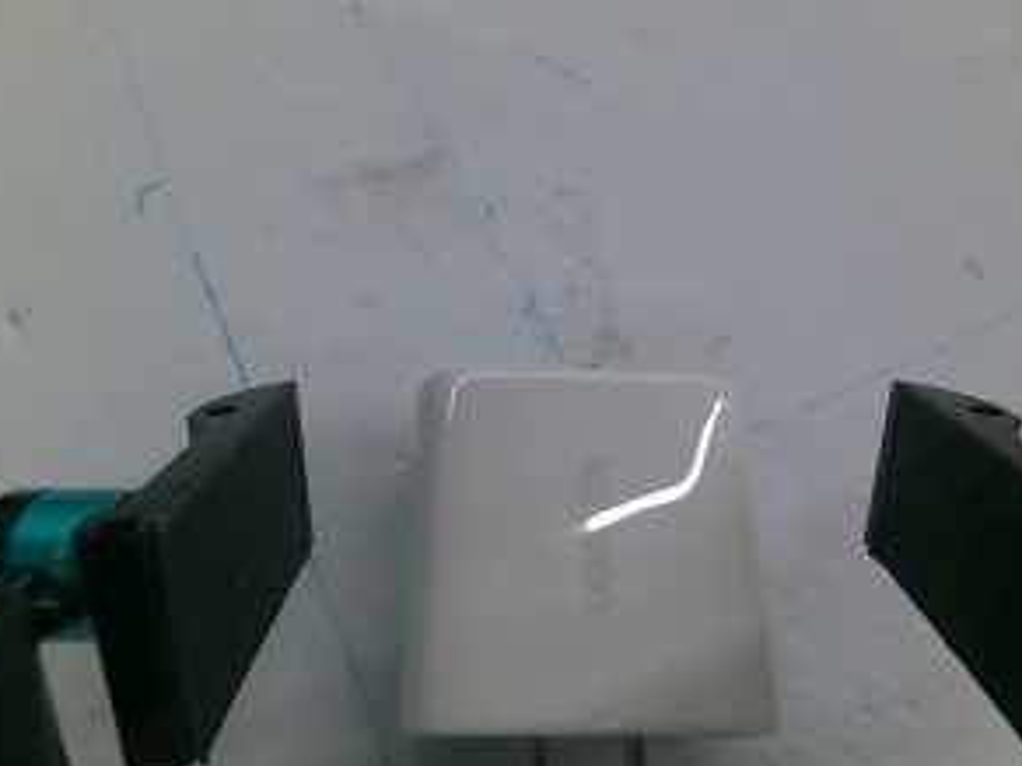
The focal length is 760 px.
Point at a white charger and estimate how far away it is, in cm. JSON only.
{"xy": [586, 631], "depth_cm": 9.0}
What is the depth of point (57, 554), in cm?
7.5
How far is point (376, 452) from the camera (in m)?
0.13
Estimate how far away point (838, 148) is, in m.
0.17
